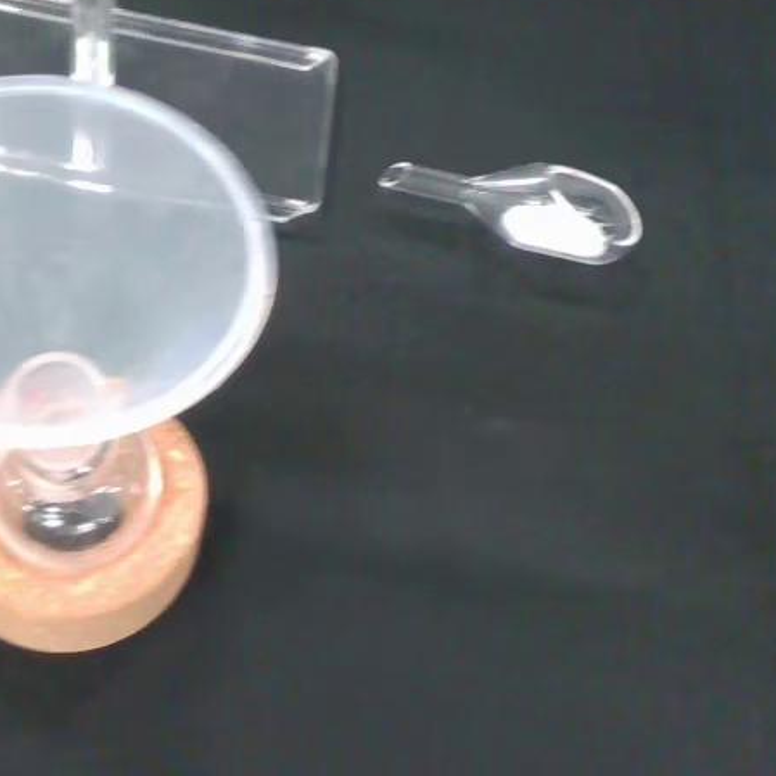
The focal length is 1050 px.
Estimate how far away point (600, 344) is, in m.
0.443
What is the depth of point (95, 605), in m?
0.323
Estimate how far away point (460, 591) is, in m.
0.373
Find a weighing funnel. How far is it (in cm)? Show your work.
Position in the image: (524, 209)
Endpoints: (388, 169), (641, 232)
Span in pixels = sqrt((641 - 388)^2 + (232 - 169)^2) = 261 px
True span ≈ 11.7 cm
Distance from the camera = focal length * true span / span in pixels = 1050 * 11.7 / 261 = 47.1 cm
